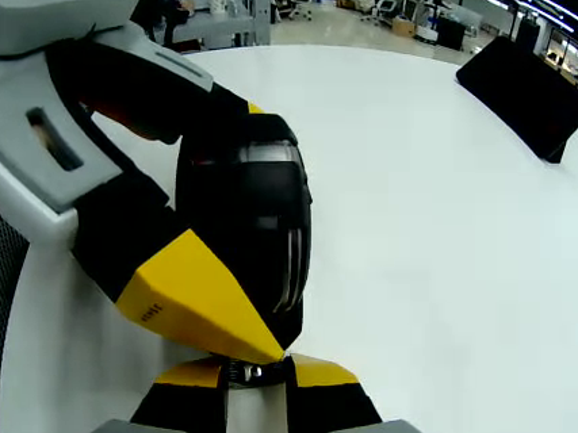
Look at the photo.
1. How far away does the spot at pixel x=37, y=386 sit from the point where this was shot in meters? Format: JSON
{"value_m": 0.09}
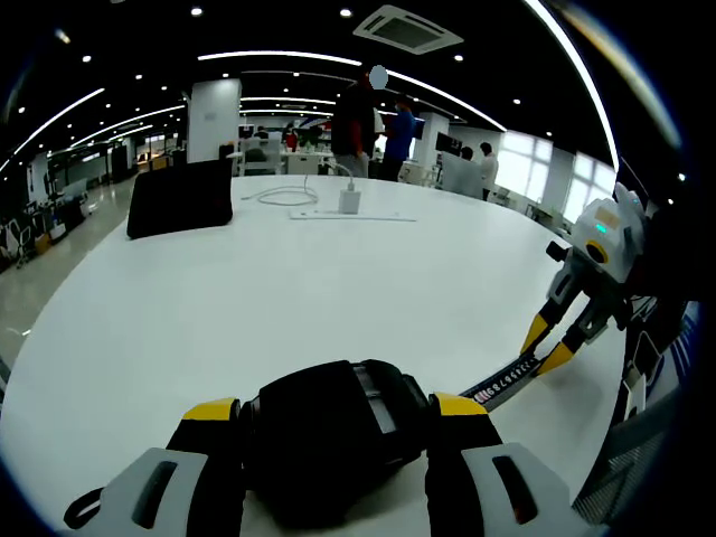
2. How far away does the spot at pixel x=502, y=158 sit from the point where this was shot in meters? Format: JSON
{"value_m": 4.55}
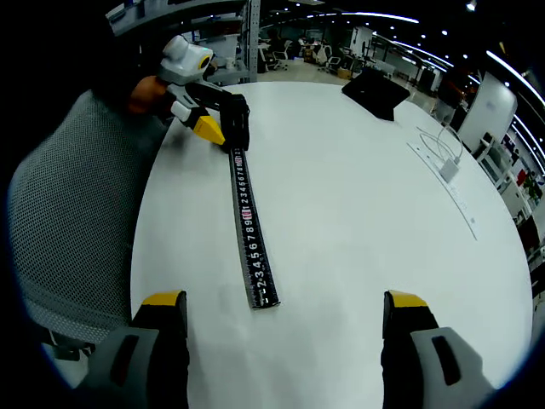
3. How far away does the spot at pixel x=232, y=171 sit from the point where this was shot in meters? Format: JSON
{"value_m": 0.24}
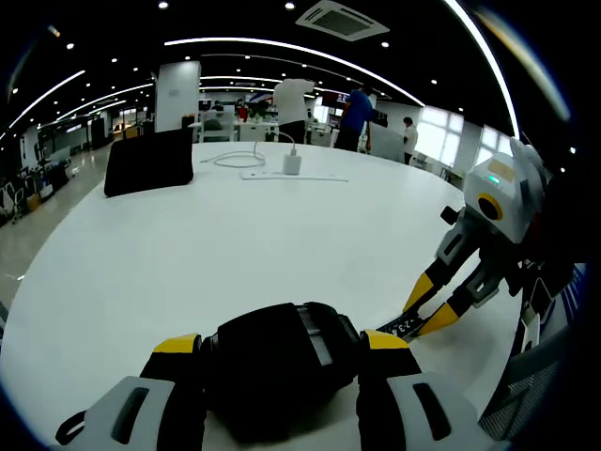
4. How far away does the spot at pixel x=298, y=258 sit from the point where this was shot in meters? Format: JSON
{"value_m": 0.24}
